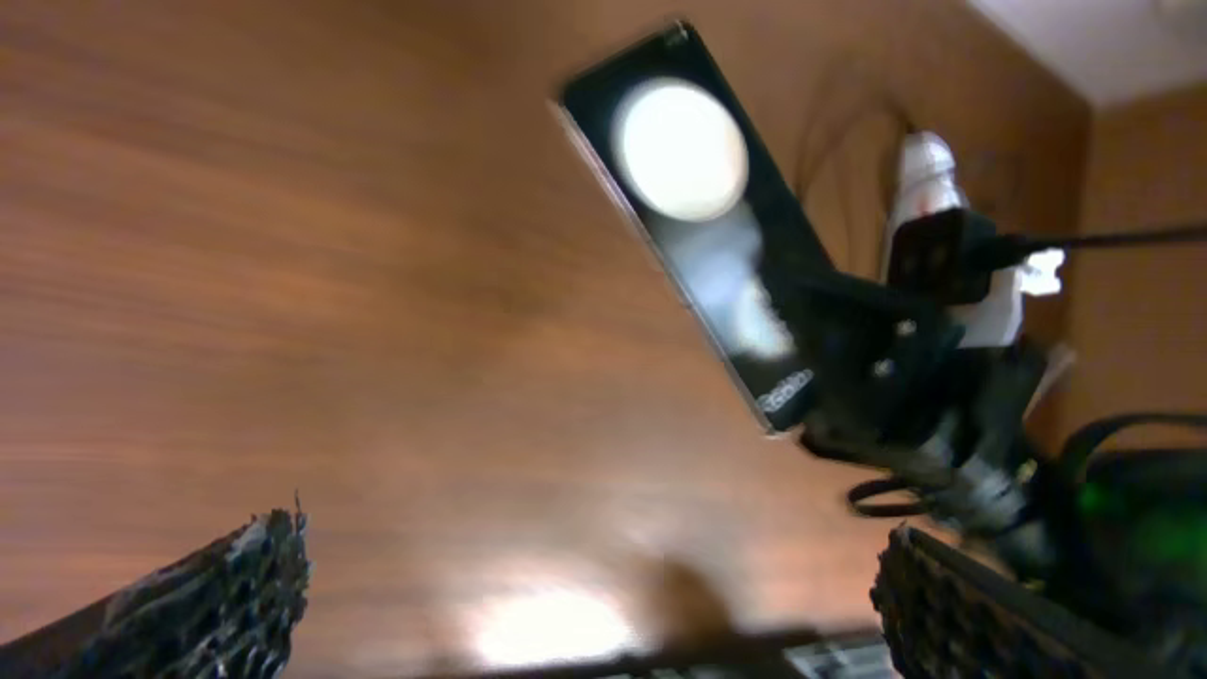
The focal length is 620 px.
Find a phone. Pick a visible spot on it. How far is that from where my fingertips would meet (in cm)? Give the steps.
Where the fingertips would meet: pixel (598, 557), depth ≈ 9.5 cm
Phone: pixel (661, 129), depth ≈ 23.1 cm
Forward = object depth − fingertip depth = 23.1 − 9.5 = 13.6 cm
Right of the fingertips ≈ 2.2 cm
Down from the fingertips ≈ -11.4 cm
Straight-line distance = √(forward² + right² + down²) = √(13.6² + 2.2² + (-11.4)²) = 17.9 cm
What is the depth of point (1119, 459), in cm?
25.2
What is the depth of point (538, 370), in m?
0.450
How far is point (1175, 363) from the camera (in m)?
0.752
